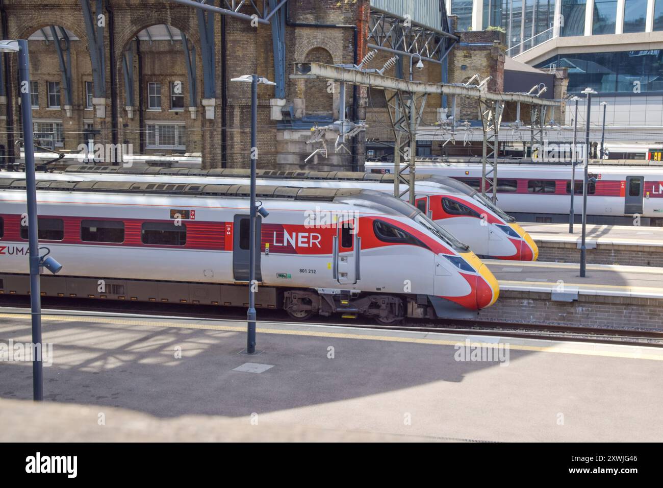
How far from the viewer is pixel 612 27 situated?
2908 inches

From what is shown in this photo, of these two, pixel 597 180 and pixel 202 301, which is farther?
pixel 597 180

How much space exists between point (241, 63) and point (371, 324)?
20.9 m

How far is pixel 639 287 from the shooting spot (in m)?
21.5

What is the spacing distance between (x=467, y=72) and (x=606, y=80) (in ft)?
92.0

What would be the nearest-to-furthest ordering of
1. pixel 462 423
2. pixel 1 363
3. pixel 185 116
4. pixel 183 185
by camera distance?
1. pixel 462 423
2. pixel 1 363
3. pixel 183 185
4. pixel 185 116

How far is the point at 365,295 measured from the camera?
60.8ft

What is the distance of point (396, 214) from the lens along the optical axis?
1791cm

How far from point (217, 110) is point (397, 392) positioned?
26.9m

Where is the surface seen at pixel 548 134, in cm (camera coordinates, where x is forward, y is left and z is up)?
(5753, -1717, 865)

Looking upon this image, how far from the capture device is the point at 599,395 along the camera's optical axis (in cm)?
1202

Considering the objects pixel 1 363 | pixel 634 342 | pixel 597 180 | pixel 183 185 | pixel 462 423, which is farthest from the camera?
pixel 597 180

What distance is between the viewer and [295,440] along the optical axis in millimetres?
3248

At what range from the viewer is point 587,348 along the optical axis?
14.9 metres

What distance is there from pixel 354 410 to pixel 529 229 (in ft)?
82.0

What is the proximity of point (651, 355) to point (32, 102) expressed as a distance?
2350 inches

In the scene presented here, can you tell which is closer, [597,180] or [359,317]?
[359,317]

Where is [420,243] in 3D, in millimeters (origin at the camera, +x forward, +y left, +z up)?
(17656, -2161, 19)

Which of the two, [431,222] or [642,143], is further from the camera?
[642,143]

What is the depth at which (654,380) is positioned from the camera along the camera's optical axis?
1284 cm

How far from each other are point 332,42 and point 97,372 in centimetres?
2518
